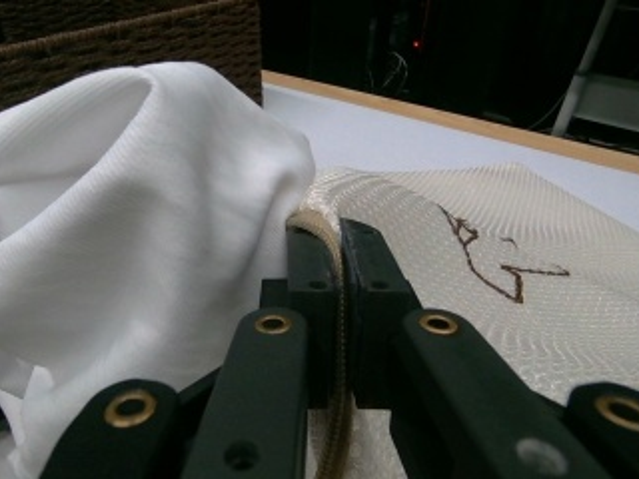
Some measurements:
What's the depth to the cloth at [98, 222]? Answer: Close to 0.091 meters.
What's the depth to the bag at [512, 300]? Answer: Close to 0.249 meters.
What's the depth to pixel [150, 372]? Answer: Close to 0.096 meters.
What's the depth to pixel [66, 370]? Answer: Close to 0.100 meters.
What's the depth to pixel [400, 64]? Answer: Close to 1.780 meters.
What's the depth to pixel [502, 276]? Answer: Close to 0.264 meters.
